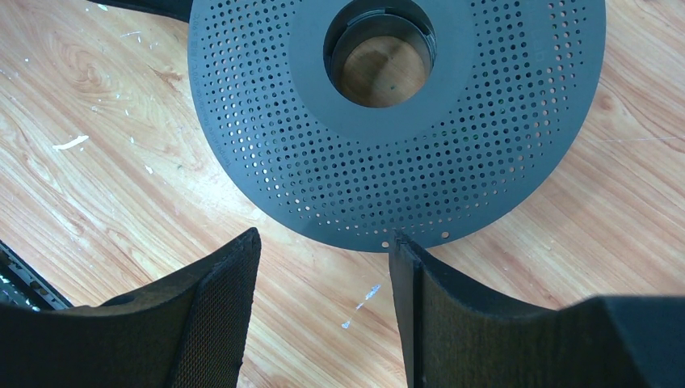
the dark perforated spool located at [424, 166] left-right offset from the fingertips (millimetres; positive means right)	+47
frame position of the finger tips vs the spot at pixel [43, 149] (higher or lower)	lower
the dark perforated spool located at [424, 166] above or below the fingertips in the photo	above
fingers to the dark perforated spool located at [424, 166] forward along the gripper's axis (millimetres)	37
